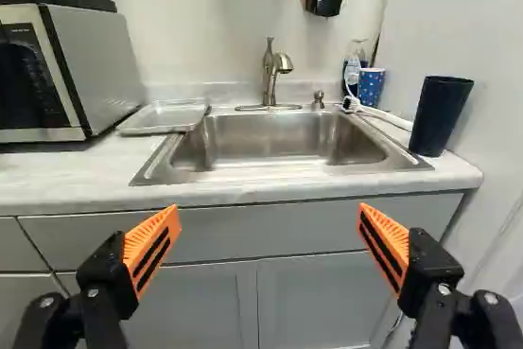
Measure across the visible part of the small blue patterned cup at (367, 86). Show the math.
Physical size: about 7.8 cm
Edges: (359, 85), (381, 88)
Size in pixels = sqrt((381 - 359)^2 + (88 - 85)^2) = 22 px
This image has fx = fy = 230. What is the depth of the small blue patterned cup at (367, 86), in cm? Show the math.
Distance from the camera = focal length * physical size / size in pixels = 230 * 7.8 / 22 = 81.5 cm
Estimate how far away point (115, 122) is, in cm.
68.5
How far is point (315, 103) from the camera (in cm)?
87.9
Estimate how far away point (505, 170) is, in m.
0.42
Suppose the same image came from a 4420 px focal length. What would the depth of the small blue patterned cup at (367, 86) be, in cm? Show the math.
Distance from the camera = focal length * physical size / size in pixels = 4420 * 7.8 / 22 = 1567.1 cm
